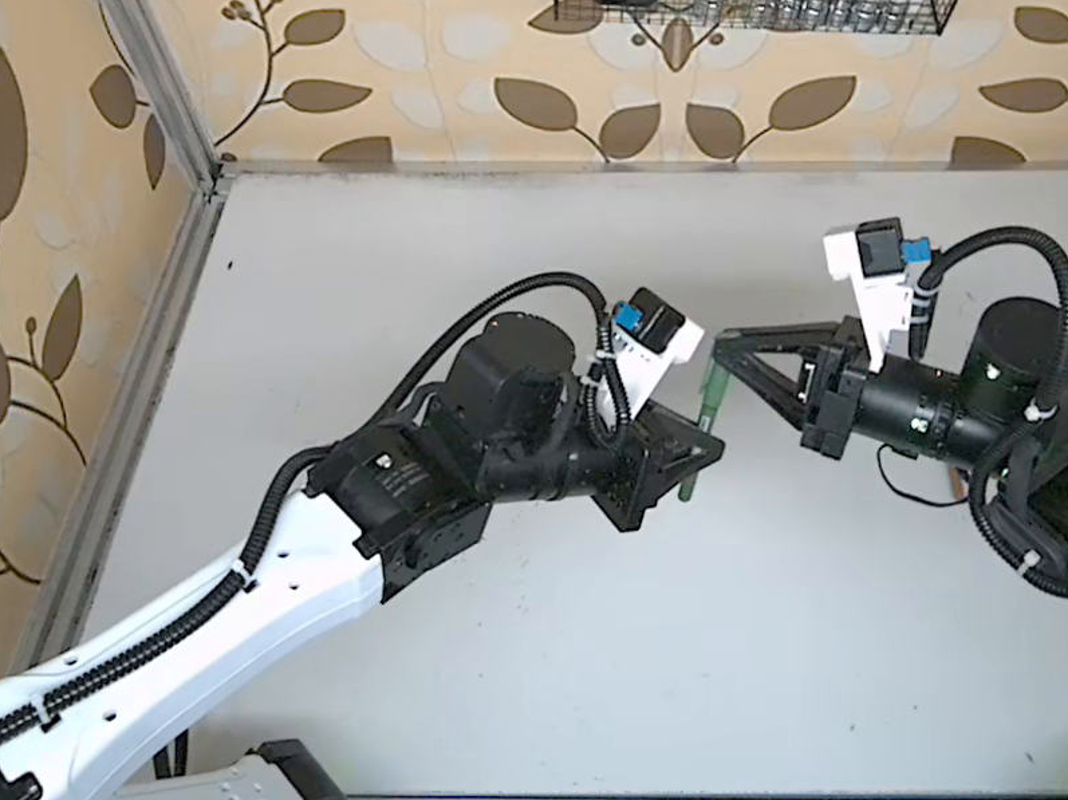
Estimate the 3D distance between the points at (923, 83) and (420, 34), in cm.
58.8
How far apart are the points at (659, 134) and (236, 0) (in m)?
0.508
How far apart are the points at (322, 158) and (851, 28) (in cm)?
69.4
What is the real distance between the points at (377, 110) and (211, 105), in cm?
20.2
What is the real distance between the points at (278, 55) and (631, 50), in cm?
40.7
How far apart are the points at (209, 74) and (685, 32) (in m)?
0.561
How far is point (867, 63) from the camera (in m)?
1.143
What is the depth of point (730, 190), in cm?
122.9
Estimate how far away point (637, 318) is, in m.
0.625
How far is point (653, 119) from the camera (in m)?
1.209
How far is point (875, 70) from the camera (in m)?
1.153
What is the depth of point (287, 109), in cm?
119.3
